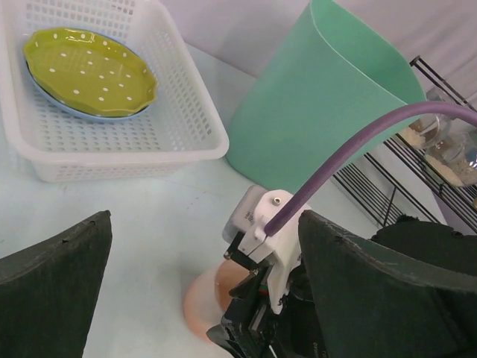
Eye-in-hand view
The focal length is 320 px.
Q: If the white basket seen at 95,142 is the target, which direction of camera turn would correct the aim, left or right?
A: left
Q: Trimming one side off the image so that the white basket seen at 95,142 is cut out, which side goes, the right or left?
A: left
